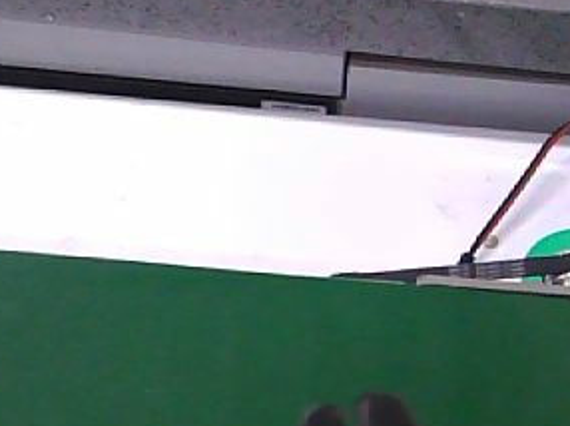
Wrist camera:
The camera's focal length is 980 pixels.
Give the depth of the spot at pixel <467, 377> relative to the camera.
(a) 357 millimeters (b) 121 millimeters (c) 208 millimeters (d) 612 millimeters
a
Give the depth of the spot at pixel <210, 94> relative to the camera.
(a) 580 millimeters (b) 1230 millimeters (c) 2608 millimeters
a
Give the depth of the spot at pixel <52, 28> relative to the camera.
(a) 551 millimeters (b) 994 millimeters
a
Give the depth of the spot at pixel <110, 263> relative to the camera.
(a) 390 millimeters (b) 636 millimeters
a
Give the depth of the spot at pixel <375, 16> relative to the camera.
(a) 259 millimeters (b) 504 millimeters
b
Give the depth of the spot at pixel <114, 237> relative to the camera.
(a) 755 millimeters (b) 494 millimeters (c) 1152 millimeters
b
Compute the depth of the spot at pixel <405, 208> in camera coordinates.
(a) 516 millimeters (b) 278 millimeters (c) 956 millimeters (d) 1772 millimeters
a
